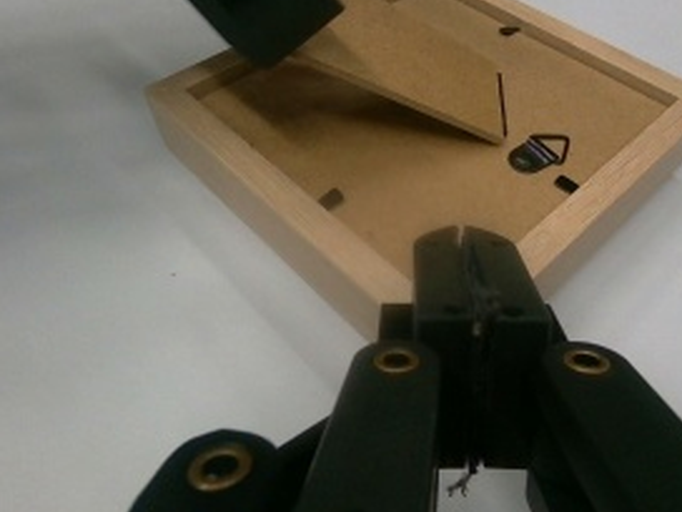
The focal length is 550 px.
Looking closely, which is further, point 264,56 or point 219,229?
point 219,229

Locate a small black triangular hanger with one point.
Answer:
(535, 151)

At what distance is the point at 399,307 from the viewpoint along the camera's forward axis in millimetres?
91

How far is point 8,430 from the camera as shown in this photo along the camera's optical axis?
13.8 cm

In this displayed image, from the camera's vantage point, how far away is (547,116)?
15.1 cm

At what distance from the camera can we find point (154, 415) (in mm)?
137

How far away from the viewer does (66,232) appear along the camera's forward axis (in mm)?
175

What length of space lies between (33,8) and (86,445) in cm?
21.2

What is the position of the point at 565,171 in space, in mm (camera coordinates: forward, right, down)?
(138, 59, -22)

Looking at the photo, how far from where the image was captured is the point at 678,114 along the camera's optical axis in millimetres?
143

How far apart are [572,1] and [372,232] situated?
0.634 feet

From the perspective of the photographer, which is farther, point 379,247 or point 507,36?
point 507,36

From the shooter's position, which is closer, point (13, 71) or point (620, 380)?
point (620, 380)

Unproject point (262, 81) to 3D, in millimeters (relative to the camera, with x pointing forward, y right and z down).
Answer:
(171, -24, -54)

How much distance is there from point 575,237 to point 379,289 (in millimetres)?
49

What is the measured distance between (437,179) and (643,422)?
0.092 m

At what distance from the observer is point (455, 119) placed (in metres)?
0.142

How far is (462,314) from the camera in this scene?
7.6cm
